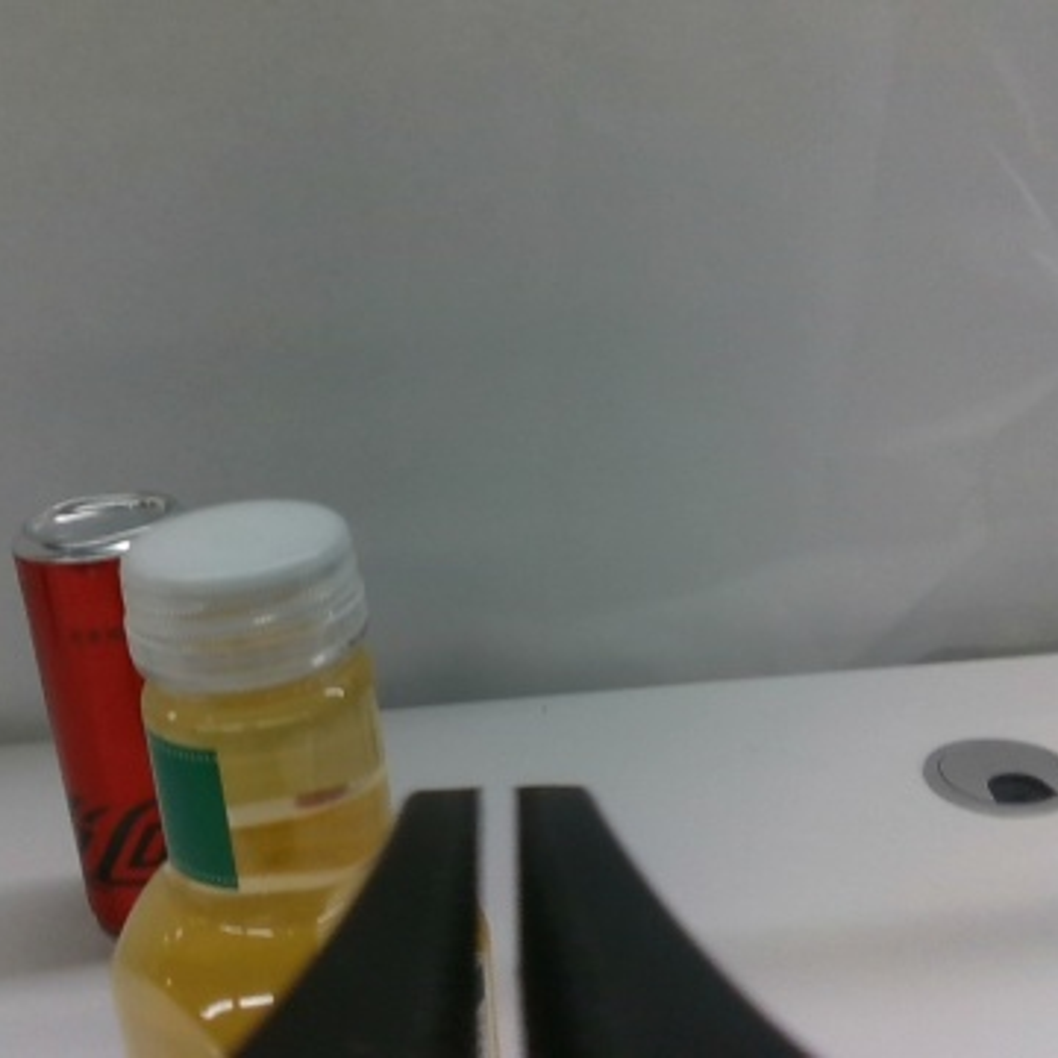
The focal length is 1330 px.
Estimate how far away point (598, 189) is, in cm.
56.0
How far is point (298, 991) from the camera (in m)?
0.083
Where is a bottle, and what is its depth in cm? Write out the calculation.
Pixel: (245, 601)
Opposite edges: (158, 777), (387, 782)
Size in the image = √((387 − 158)² + (782 − 777)²) = 229 px
Real size ≈ 3.7 cm
Distance from the camera = focal length × real size ÷ size in the image = 1330 × 3.7 ÷ 229 = 21.5 cm
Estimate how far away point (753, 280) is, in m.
0.580
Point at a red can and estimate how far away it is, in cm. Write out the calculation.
Pixel: (77, 539)
Opposite edges: (85, 876), (94, 497)
Size in the image = √((94 − 85)² + (876 − 497)²) = 379 px
Real size ≈ 13.2 cm
Distance from the camera = focal length × real size ÷ size in the image = 1330 × 13.2 ÷ 379 = 46.3 cm
